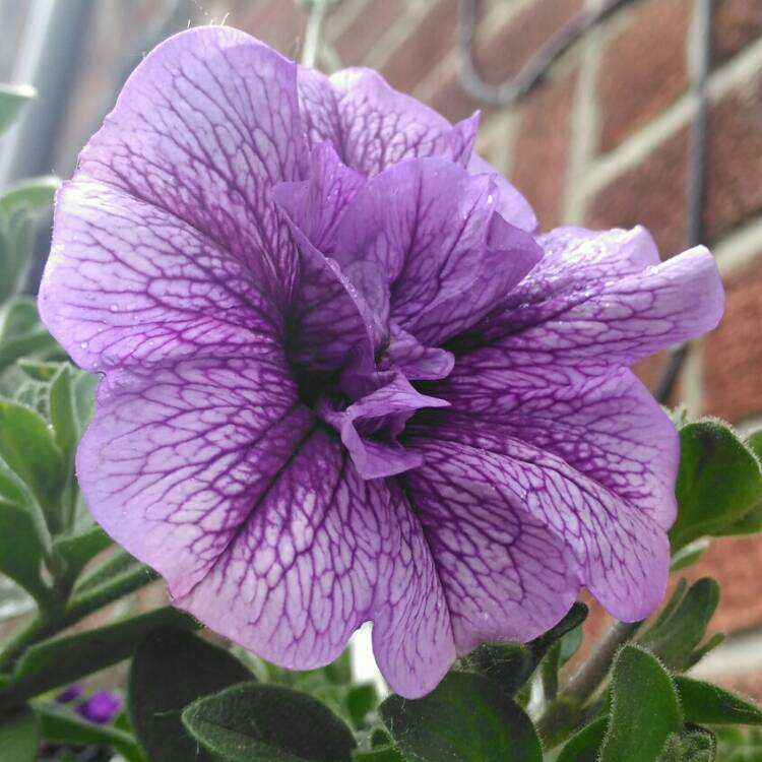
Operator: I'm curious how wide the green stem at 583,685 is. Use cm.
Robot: 0.4
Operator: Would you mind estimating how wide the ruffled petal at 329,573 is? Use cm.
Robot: 2.8
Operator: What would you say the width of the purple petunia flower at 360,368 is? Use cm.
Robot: 8.7
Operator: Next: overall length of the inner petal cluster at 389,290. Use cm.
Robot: 3.9
